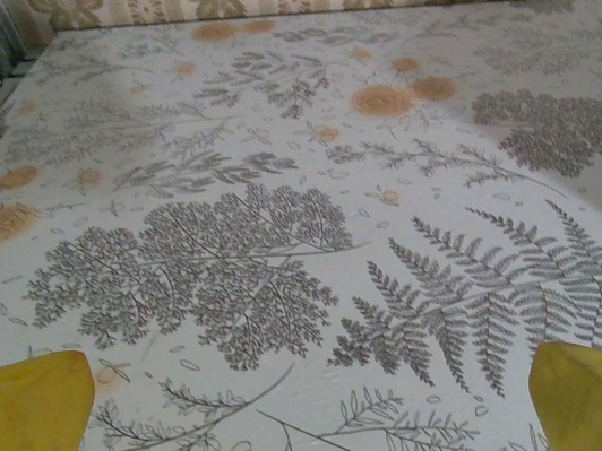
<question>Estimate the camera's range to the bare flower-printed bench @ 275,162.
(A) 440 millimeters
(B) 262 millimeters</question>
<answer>(B) 262 millimeters</answer>
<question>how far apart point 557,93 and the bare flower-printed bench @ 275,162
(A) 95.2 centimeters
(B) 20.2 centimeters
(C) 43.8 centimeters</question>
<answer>(B) 20.2 centimeters</answer>
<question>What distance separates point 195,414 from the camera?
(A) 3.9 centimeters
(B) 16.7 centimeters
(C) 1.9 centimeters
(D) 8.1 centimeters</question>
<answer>(B) 16.7 centimeters</answer>
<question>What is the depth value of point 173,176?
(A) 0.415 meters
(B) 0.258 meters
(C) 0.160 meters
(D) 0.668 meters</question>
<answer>(B) 0.258 meters</answer>
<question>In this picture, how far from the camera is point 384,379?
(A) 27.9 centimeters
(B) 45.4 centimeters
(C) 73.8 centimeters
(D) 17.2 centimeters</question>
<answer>(D) 17.2 centimeters</answer>
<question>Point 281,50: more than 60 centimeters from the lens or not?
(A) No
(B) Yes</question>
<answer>(A) No</answer>
